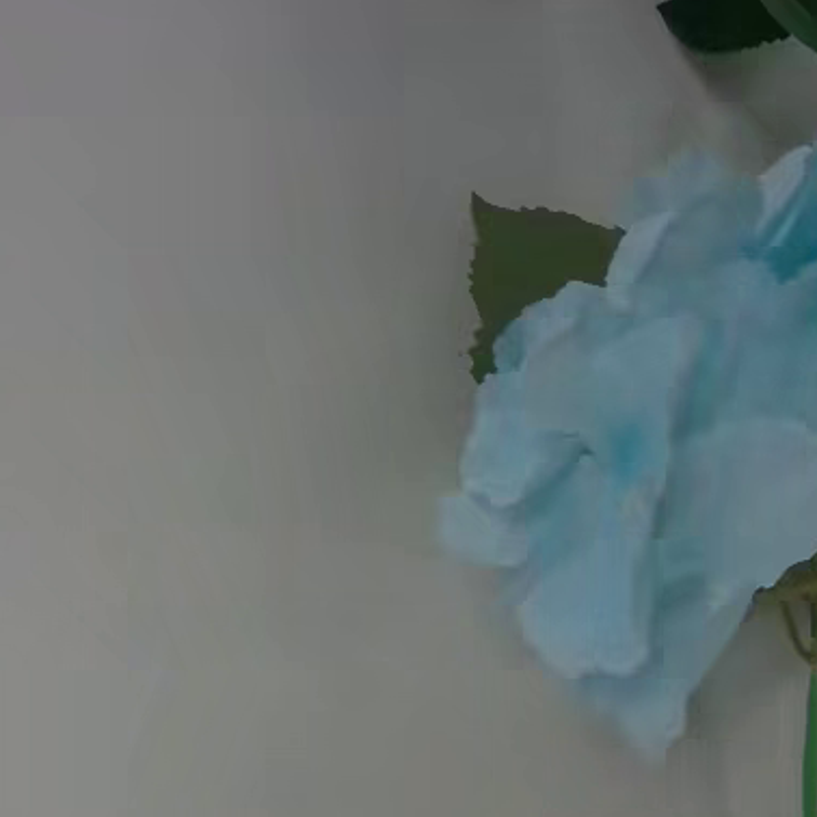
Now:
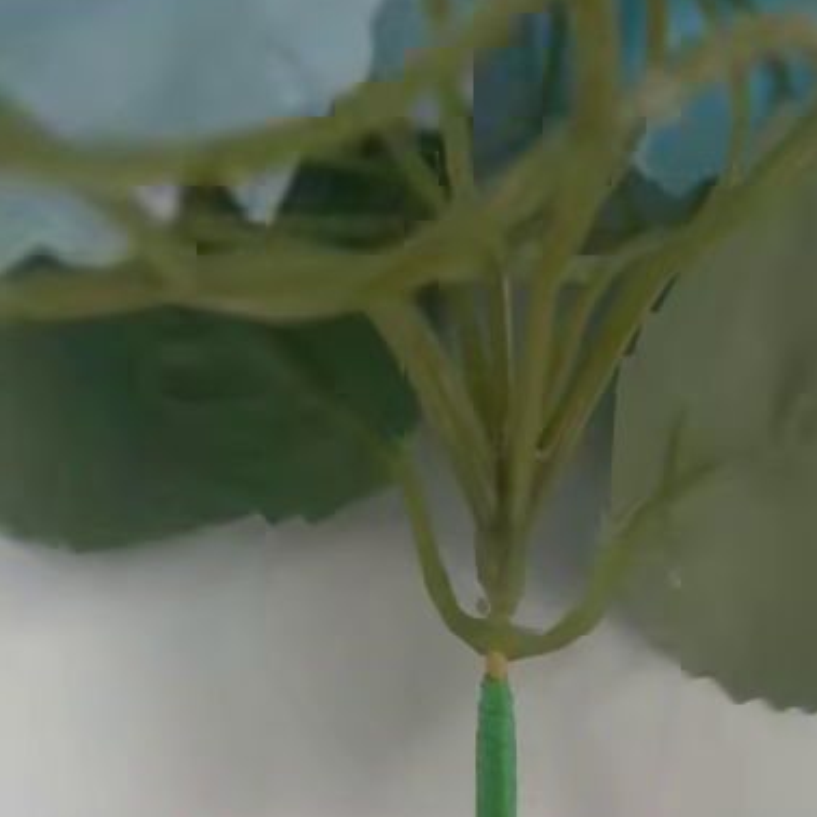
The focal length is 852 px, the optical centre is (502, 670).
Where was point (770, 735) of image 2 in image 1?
out of view
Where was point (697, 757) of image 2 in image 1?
out of view
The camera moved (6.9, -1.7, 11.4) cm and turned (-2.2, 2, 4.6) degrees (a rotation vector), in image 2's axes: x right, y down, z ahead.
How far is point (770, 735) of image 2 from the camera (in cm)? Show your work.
Match in image 1: out of view, so can't triangulate
Depth ≈ 12.8 cm
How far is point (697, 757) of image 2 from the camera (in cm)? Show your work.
Match in image 1: out of view, so can't triangulate
Depth ≈ 12.6 cm
